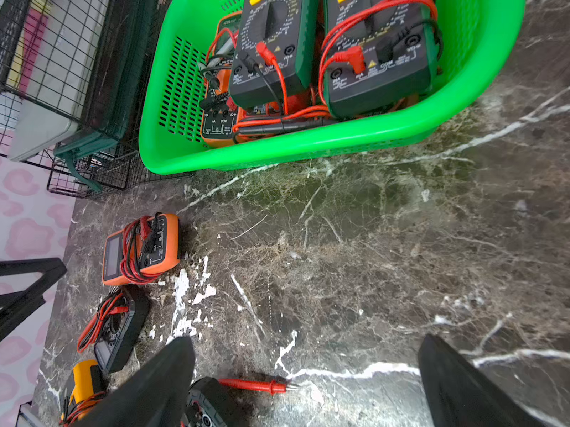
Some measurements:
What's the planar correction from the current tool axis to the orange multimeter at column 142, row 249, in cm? Left: 23.3 cm, down: 10.6 cm
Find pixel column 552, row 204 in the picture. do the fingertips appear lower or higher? Lower
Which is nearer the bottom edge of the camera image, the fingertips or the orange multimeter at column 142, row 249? The fingertips
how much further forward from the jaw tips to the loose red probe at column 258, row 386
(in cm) About 9.1 cm
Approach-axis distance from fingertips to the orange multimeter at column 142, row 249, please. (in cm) About 21.8 cm
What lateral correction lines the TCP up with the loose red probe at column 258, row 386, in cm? Left: 5.2 cm
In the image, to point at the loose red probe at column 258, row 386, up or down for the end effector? Down
